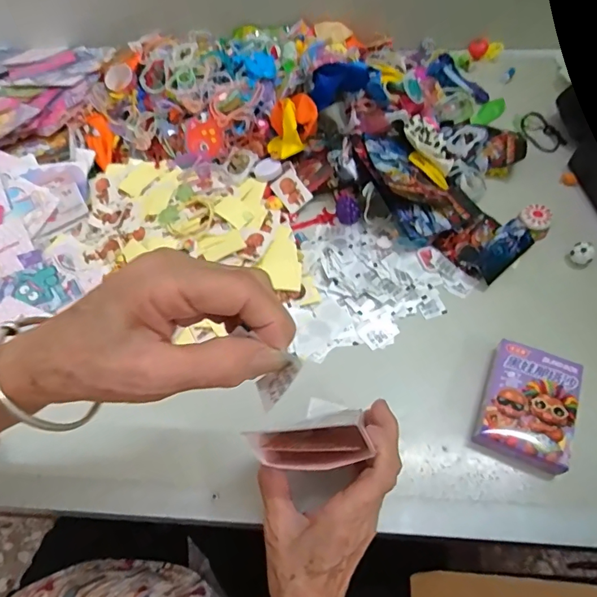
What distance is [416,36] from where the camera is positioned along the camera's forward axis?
2.127ft

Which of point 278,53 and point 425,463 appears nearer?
point 425,463

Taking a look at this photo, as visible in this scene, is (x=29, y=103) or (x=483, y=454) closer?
(x=483, y=454)

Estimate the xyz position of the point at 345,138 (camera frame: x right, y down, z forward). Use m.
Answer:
(0.050, -0.171, 0.472)

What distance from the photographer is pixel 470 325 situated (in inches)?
16.49

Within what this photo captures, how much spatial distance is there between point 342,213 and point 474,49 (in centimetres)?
36.1

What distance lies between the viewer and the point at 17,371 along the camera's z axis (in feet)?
0.636

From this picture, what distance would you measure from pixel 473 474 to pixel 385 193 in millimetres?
268

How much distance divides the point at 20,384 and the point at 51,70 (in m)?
0.552

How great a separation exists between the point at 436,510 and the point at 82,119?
1.842 feet

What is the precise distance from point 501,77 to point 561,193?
8.19 inches

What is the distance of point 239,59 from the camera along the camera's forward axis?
53.5cm

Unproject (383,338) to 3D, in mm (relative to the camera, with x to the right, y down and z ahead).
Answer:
(80, 38, 414)

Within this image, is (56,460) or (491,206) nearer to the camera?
(56,460)

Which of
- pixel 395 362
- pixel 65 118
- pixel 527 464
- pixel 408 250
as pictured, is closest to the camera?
pixel 527 464

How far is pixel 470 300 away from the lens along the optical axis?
0.432 metres

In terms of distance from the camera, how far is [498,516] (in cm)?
33.6

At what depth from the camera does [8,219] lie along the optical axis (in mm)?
484

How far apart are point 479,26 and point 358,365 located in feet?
1.852

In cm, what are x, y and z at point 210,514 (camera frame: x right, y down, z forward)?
(-6.9, 16.9, 34.6)

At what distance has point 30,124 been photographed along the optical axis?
0.520 meters

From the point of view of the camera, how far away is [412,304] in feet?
1.400

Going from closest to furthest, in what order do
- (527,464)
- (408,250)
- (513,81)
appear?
(527,464) → (408,250) → (513,81)
